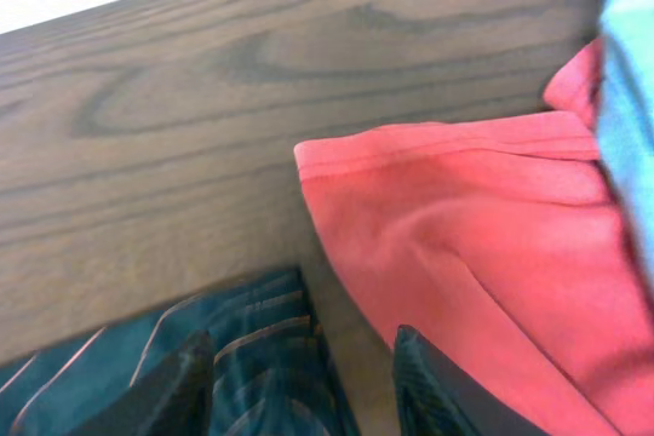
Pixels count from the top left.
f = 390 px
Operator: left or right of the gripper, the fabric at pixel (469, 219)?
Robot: Right
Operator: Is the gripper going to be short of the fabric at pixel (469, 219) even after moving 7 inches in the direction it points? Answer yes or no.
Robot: No
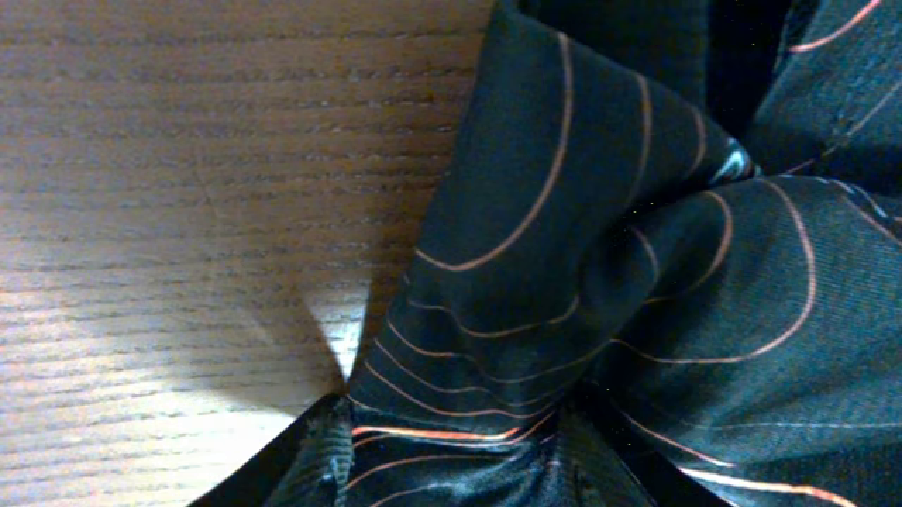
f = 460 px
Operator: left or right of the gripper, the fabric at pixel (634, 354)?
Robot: Right
